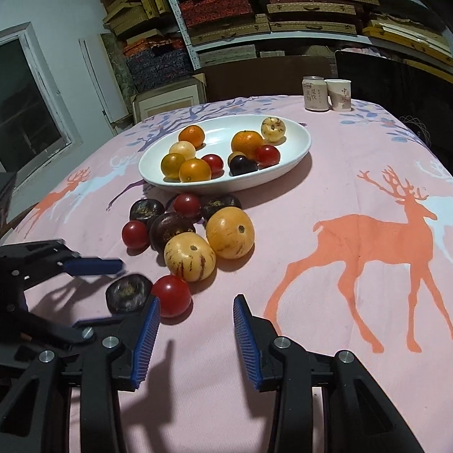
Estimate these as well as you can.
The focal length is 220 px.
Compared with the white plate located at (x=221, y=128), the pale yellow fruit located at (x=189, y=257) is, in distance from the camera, closer.
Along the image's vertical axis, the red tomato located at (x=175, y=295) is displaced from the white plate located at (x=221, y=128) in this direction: down.
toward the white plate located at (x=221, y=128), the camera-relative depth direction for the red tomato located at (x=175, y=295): farther
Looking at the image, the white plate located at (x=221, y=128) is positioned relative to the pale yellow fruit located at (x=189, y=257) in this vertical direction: up.
